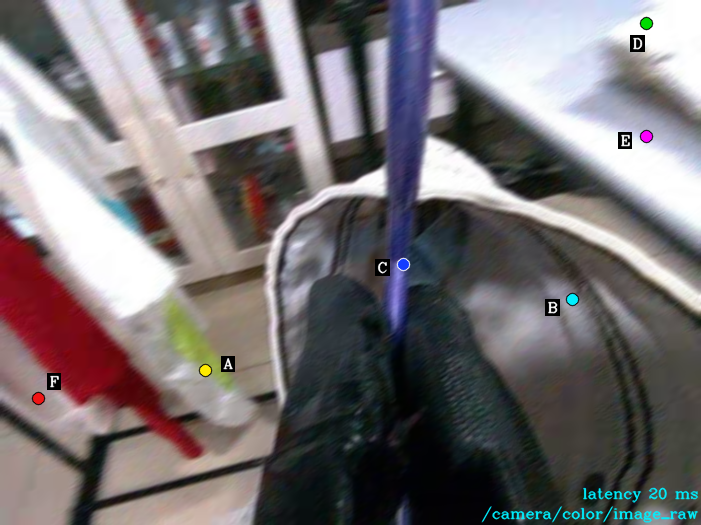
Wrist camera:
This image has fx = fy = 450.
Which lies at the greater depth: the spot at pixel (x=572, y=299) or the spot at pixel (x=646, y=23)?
I think the spot at pixel (x=646, y=23).
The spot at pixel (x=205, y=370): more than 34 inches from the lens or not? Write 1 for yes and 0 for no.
0
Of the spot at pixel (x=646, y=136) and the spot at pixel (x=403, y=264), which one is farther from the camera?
Farther: the spot at pixel (x=646, y=136)
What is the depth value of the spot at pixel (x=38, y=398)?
The depth is 23.3 inches.
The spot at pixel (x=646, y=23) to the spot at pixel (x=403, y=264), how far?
roughly 9.3 inches
